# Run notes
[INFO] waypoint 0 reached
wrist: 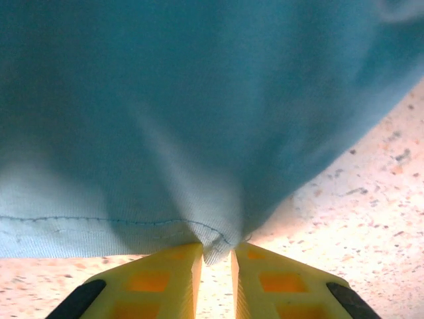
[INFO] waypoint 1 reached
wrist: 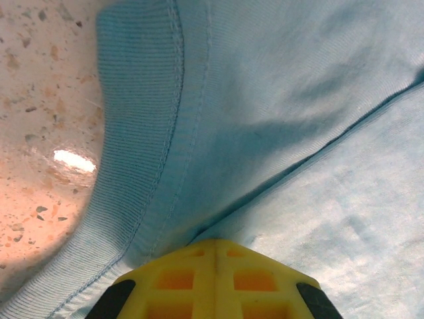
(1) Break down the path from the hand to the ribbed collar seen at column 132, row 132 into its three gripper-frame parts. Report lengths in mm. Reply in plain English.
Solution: Relative to the gripper's fingertips, the ribbed collar seen at column 132, row 132 is positioned 24 mm to the left, 46 mm up and 1 mm forward.
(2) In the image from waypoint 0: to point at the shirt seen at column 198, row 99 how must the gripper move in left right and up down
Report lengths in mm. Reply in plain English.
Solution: Pointing the fingers straight at the shirt seen at column 198, row 99 calls for a shift of 4 mm to the left and 59 mm up.
